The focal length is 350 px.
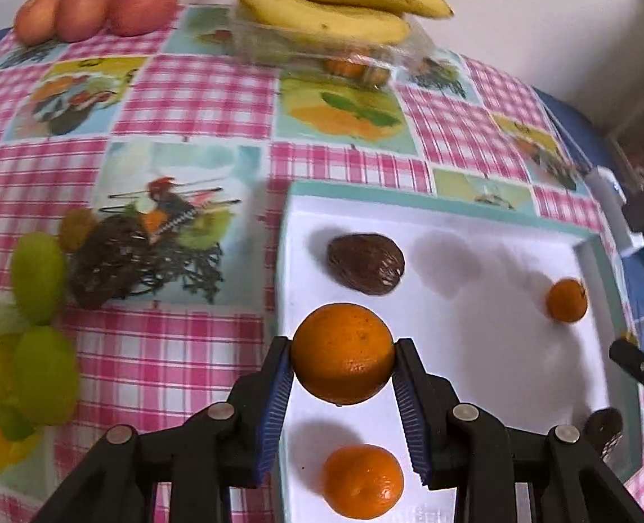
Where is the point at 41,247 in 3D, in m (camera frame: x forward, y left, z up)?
(0.133, 0.143, 0.006)

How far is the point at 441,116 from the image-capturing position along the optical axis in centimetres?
28.8

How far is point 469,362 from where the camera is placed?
18.9 cm

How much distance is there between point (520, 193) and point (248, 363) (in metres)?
0.259

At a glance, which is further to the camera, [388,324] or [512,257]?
[512,257]

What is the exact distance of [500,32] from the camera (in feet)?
1.130

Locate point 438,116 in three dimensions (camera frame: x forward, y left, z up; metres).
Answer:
(0.287, -0.107, 0.134)

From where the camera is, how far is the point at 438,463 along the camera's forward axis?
0.061m

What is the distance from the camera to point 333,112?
0.829 ft

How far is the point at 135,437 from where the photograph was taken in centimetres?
6.3

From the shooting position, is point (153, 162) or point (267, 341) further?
point (153, 162)

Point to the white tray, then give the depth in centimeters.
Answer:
(594, 286), 24.0 centimeters

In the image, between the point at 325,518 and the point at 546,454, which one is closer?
the point at 546,454

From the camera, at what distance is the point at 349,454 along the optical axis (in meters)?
0.133

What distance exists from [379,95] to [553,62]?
13.55 inches

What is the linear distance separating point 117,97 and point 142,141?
0.208 ft

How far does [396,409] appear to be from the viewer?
169mm

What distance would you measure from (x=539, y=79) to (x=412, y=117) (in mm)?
324
